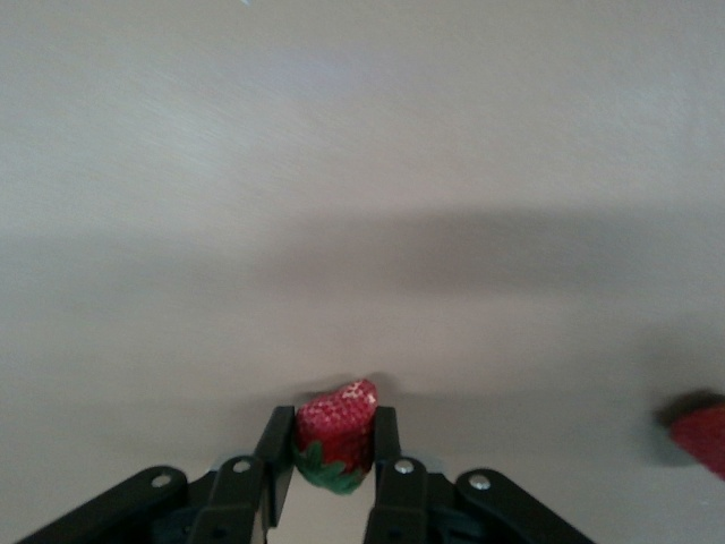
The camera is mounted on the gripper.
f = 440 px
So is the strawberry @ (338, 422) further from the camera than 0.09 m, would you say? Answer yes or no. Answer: Yes.
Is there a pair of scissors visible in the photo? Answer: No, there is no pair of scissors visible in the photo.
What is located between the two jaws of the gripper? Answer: A strawberry is located between the two jaws of the gripper.
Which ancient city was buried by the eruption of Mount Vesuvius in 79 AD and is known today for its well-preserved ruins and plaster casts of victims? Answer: Pompeii
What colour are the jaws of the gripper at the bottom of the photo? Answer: Black
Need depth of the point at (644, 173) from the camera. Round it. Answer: 0.15 m.
